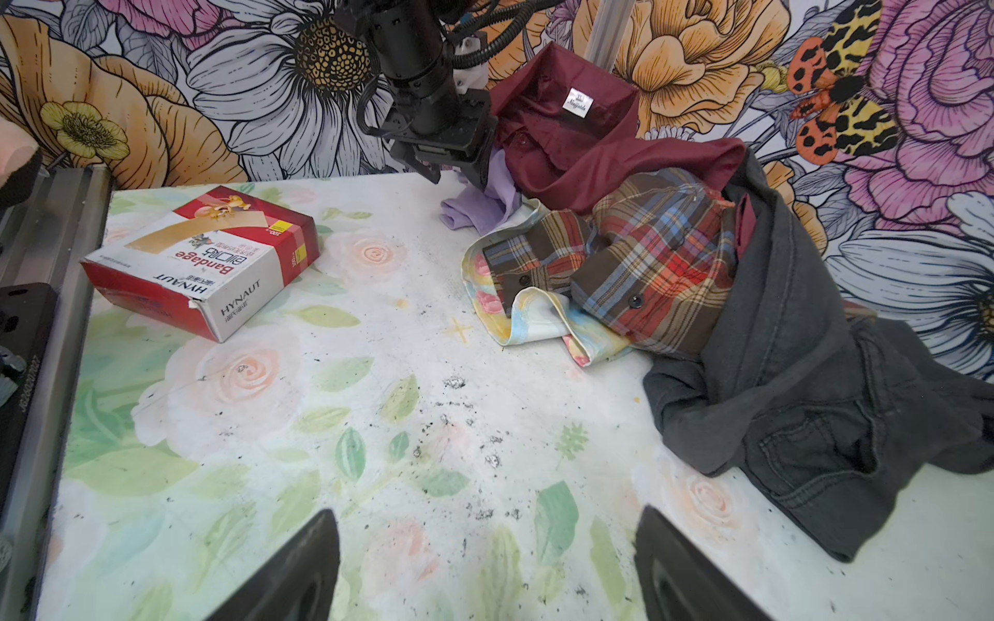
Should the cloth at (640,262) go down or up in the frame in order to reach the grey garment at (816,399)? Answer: Down.
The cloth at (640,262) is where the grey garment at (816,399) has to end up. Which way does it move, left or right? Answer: Left.
